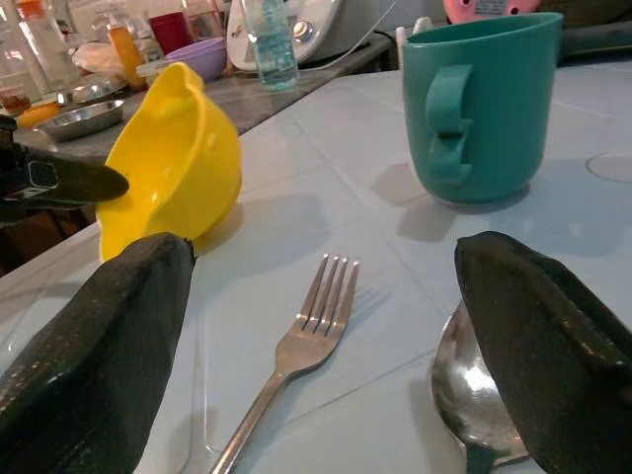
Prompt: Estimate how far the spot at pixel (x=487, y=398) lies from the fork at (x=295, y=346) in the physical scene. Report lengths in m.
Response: ~0.077 m.

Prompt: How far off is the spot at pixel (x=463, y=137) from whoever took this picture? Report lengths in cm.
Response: ~18.5 cm.

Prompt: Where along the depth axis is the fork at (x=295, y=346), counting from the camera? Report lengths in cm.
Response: ~16.5 cm.

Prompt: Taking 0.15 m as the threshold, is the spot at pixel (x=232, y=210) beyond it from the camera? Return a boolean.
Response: True

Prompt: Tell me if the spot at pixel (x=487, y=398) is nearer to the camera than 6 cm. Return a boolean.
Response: False

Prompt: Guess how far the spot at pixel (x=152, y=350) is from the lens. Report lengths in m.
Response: ~0.073 m.

